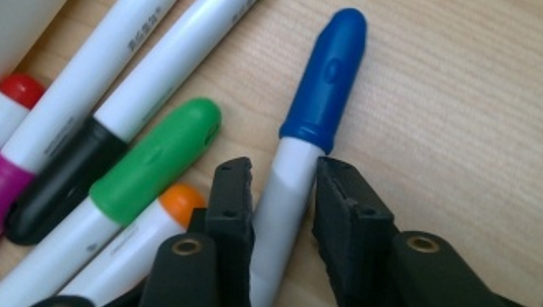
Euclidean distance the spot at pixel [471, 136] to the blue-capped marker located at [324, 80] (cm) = 5.1
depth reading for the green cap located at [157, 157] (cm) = 10.6
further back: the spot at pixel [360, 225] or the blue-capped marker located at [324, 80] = blue-capped marker located at [324, 80]
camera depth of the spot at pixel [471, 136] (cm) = 11.8
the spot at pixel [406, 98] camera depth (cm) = 12.2
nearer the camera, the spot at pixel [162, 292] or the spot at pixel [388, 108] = spot at pixel [162, 292]
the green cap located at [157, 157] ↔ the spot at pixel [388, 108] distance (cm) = 7.6
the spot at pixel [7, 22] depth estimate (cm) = 10.8
